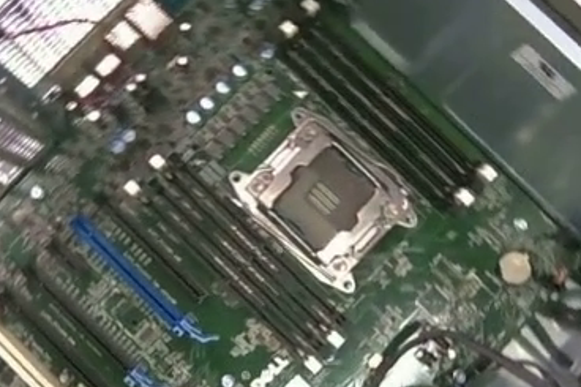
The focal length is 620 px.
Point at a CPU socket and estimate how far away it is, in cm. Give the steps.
Position in the image: (322, 195)
Edge pixels: (276, 150), (375, 245)
Size in pixels = sqrt((375 - 276)^2 + (245 - 150)^2) = 137 px
True size: about 8.4 cm
Distance = focal length * true size / size in pixels = 620 * 8.4 / 137 = 38.0 cm
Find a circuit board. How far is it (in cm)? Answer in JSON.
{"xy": [158, 300], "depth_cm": 37.3}
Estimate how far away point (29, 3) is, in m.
0.274
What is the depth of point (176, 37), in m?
0.391
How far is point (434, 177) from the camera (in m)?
0.386
